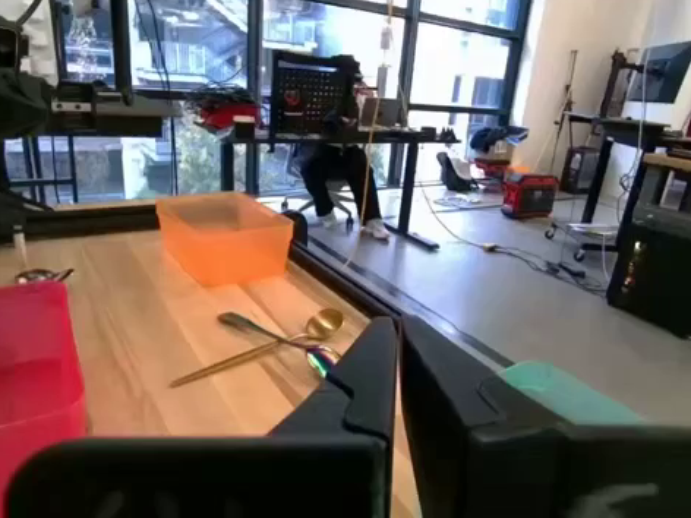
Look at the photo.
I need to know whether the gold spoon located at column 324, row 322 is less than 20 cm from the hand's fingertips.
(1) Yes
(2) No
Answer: 2
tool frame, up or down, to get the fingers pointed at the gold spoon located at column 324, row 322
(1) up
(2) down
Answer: 2
